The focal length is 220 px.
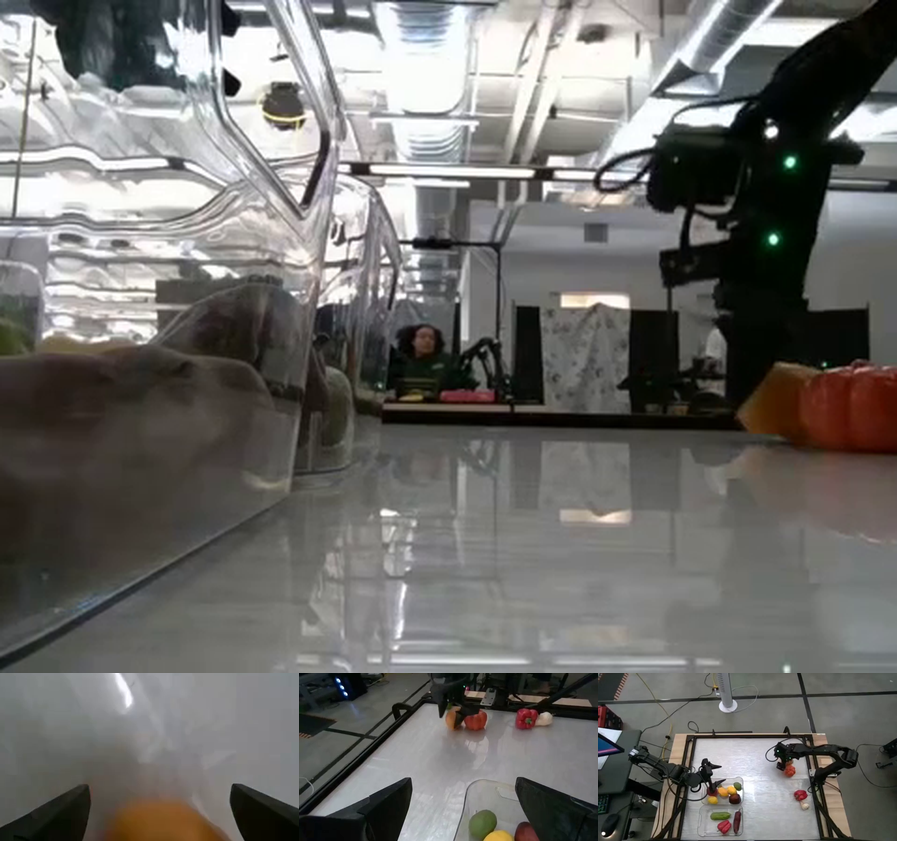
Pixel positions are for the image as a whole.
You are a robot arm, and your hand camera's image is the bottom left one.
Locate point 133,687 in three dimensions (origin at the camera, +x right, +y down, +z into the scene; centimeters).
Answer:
(-1.1, -4.5, 14.5)

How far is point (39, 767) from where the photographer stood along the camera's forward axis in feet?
0.445

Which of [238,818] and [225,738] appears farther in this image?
[225,738]

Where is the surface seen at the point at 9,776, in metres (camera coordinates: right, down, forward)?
(-0.086, 0.012, 0.132)

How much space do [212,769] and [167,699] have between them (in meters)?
0.058

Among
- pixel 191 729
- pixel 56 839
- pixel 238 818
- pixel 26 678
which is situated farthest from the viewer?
pixel 191 729

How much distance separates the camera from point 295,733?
0.173m

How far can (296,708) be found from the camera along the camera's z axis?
6.78 inches

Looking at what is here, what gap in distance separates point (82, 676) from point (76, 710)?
0.072ft

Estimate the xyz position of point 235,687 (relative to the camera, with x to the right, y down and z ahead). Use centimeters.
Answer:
(6.1, -5.0, 16.1)

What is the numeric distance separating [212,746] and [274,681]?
68 millimetres

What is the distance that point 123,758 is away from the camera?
14.6 cm

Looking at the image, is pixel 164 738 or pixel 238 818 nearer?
pixel 238 818

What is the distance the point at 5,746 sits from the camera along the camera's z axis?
131mm

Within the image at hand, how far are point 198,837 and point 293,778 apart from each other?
0.089 m

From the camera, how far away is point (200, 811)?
0.160 m

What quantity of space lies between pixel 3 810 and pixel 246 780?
16.6 centimetres

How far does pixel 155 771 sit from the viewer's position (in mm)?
152

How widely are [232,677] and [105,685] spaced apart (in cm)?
8.8

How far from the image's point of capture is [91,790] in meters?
0.143

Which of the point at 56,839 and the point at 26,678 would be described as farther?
the point at 26,678

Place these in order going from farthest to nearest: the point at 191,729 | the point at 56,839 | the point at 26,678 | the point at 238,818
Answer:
the point at 191,729
the point at 26,678
the point at 238,818
the point at 56,839

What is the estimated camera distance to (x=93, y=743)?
0.142m
